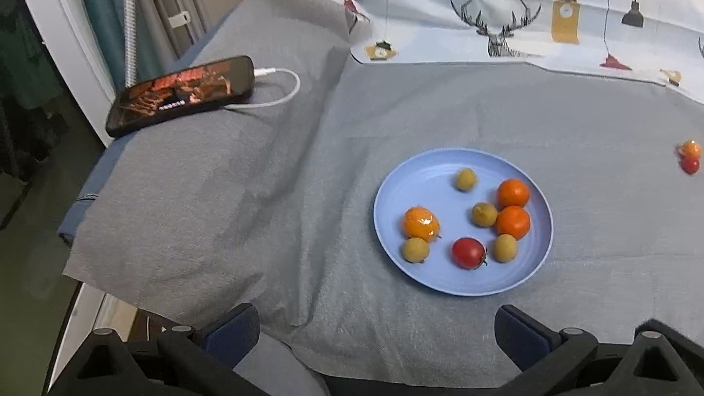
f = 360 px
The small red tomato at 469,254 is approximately 33 millimeters in width.
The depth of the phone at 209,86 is 303 millimeters.
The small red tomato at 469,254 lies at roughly 345 millimeters from the camera.
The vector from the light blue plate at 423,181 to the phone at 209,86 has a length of 257 millimeters.
